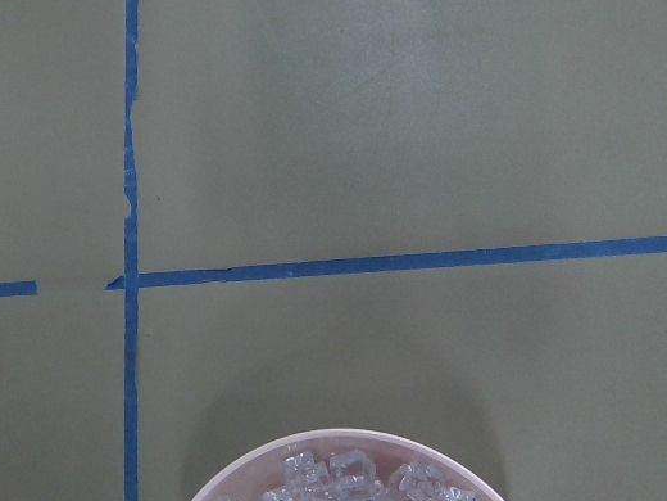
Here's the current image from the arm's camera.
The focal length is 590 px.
How far from the camera would you say the spot at pixel (629,152) is? Reply in plain English.
Answer:
Looking through the camera, the spot at pixel (629,152) is about 15.3 inches away.
How far off is the spot at pixel (390,377) from whoever took this picture? Reply in plain English.
Answer:
The spot at pixel (390,377) appears at a camera distance of 15.1 inches.
How much distance separates the camera from the spot at pixel (95,194)? Reply in plain English.
Answer:
The spot at pixel (95,194) lies at roughly 16.7 inches from the camera.
how far away is the spot at pixel (633,96) from the camera in this shot
Reply in plain English.
Answer:
The picture puts the spot at pixel (633,96) at a depth of 15.5 inches.
